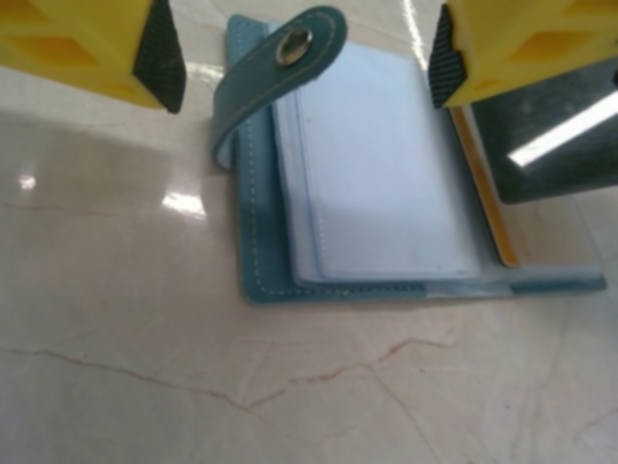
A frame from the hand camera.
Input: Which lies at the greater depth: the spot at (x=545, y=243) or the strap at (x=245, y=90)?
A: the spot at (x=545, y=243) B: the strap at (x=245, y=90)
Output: A
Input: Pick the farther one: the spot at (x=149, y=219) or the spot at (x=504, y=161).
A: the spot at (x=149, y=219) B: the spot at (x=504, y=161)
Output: B
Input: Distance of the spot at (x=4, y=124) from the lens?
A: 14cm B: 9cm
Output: B
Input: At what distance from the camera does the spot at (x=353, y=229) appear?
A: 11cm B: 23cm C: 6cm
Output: A
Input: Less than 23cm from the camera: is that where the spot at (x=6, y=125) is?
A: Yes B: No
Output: A
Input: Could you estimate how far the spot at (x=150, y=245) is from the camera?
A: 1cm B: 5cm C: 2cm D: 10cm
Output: D
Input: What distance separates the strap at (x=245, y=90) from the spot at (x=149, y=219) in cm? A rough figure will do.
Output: 4cm
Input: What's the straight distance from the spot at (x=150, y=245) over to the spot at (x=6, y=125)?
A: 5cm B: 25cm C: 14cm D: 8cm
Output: A
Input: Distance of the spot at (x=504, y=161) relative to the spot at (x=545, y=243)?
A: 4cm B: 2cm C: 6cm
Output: A
